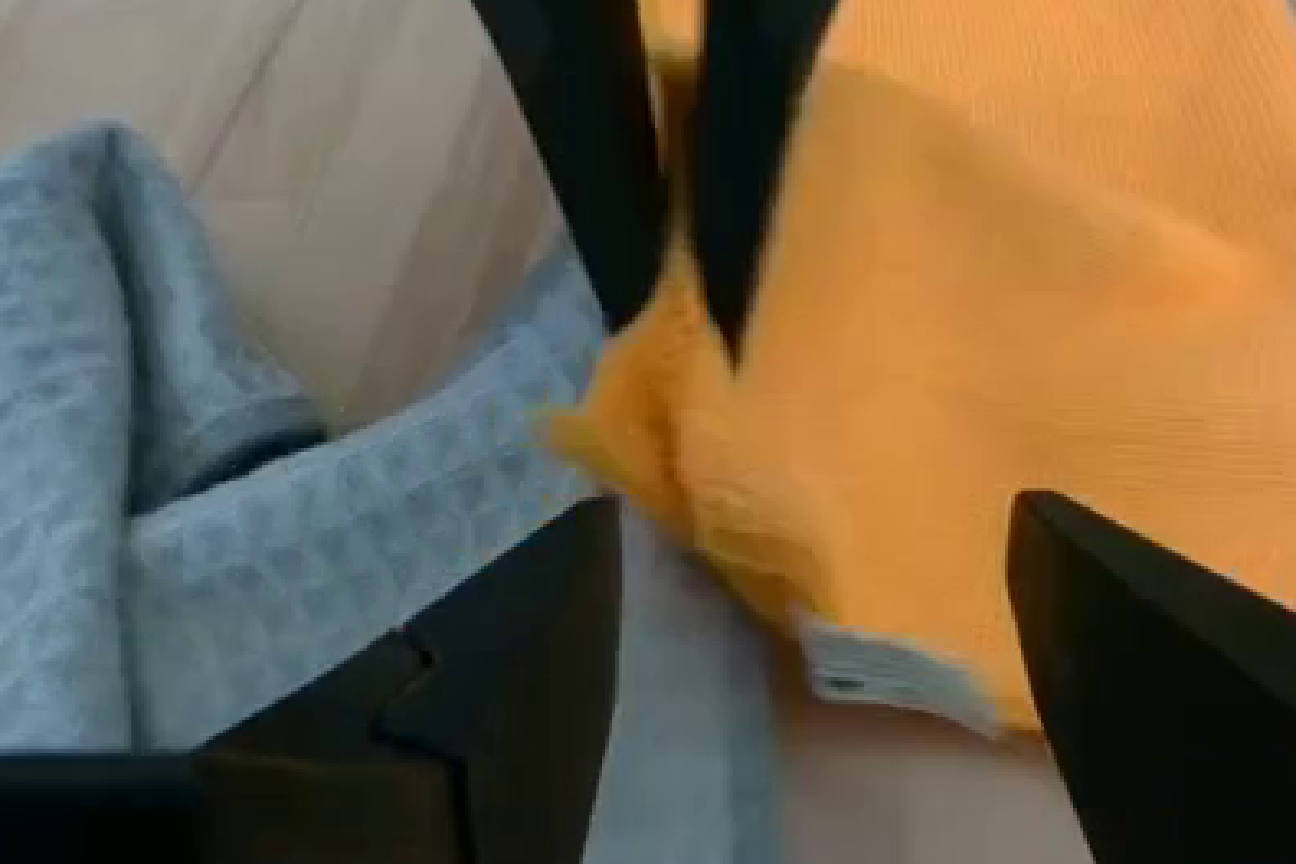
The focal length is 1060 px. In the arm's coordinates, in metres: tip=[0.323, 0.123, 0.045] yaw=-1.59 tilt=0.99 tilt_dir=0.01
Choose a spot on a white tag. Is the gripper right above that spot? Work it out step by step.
White tag: pixel (872, 666)
Where the gripper would land: (798, 714)
Gap right in the image ≈ 0.011 m
Gap up in the image ≈ 0.003 m
Image right, in the arm's axes = (cos(yaw), sin(yaw)) = (cos(-1.59), sin(-1.59)) = (-0.019, -1.000)
Image up, in the arm's axes = (-sin(yaw), cos(yaw)) = (1.000, -0.019)
Move = gap right × image right + gap up × image up = 0.011 × (-0.019, -1.000) + 0.003 × (1.000, -0.019) = (0.003, -0.011) m
Target = tip + move = (0.323, 0.123) + (0.003, -0.011) = (0.326, 0.112) m
Length of the move = √(0.003² + (-0.011)²) = 0.011 m
Lined up (within 0.02 m)? 0.011 < 0.02, so yes
